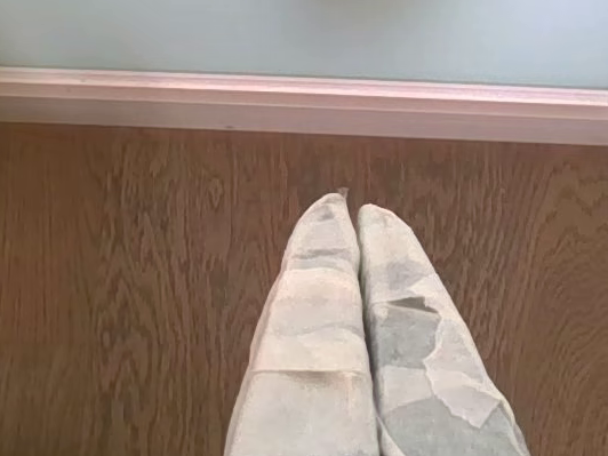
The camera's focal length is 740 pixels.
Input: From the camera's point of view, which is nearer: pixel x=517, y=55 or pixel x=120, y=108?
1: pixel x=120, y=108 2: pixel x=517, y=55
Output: 2
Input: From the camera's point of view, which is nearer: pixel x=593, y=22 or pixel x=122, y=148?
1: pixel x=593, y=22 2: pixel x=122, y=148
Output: 1
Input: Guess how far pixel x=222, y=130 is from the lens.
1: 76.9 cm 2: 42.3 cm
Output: 1
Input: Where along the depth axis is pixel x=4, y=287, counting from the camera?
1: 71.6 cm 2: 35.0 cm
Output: 1
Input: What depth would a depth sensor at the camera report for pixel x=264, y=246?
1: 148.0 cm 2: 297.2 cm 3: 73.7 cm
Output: 3
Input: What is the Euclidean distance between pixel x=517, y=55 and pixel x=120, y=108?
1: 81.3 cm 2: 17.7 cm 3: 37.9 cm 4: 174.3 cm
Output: 3
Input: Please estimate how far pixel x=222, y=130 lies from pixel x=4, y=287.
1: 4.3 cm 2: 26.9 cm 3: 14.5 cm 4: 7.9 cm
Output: 2
